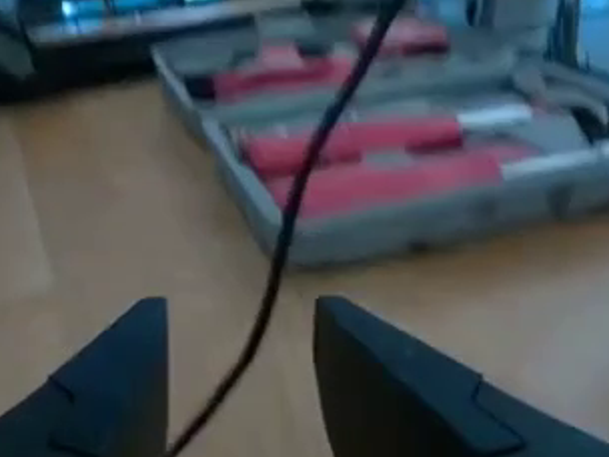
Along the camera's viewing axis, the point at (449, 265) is 0.269 m out.
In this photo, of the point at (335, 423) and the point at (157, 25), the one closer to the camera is the point at (335, 423).
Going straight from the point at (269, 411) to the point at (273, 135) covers 0.156 m.
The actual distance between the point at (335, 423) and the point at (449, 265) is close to 0.181 m.
